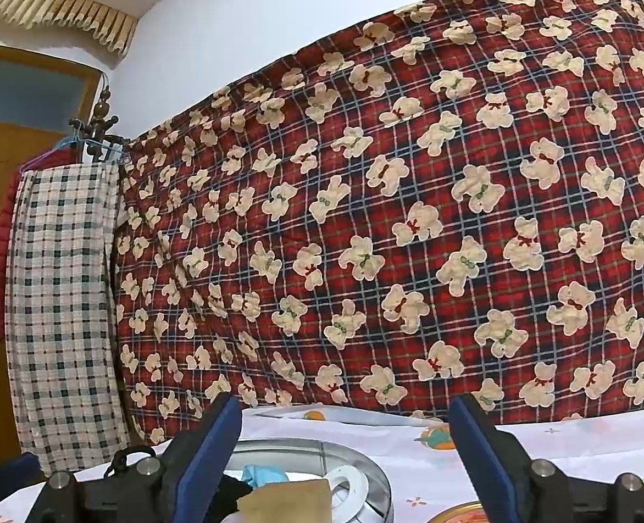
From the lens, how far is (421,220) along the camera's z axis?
19.02 inches

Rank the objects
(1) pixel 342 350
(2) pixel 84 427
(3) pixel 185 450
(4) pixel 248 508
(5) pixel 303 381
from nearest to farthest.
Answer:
1. (3) pixel 185 450
2. (4) pixel 248 508
3. (1) pixel 342 350
4. (5) pixel 303 381
5. (2) pixel 84 427

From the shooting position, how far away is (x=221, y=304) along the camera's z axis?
0.680 m

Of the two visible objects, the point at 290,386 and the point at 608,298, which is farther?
the point at 290,386

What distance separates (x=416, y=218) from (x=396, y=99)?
230 millimetres

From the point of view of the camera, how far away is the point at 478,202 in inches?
17.37

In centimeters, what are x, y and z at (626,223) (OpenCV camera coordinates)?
(41.6, -7.3, 32.5)

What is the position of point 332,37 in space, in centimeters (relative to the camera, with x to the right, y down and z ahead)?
(1.2, -45.5, 57.1)

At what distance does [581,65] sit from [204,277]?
2.718 ft

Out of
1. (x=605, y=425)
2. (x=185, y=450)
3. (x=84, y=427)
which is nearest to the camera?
(x=185, y=450)

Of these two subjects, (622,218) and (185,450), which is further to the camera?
(622,218)

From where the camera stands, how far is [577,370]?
0.361m

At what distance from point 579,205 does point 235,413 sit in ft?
1.609

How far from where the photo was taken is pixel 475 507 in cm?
17.0

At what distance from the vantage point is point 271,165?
655 mm

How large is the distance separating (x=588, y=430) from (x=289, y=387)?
1.749ft

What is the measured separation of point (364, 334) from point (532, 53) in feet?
1.865

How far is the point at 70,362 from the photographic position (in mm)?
766

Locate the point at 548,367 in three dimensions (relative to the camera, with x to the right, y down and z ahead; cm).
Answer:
(32.0, 14.0, 38.1)

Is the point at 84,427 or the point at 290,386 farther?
the point at 84,427

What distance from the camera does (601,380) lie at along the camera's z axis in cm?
34.2

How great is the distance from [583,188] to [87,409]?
126.4 cm

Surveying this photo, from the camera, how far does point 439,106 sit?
491 mm
